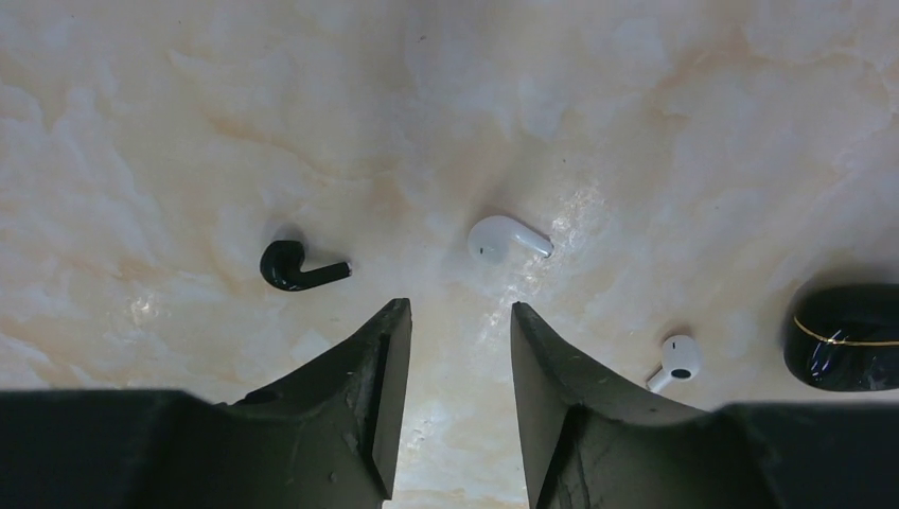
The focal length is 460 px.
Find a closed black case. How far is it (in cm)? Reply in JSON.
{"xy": [849, 335], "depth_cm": 16.6}
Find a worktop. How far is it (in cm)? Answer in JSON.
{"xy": [158, 117], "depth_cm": 14.9}
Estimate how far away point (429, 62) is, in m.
0.143
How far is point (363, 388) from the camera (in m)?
0.082
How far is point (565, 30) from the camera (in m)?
0.139
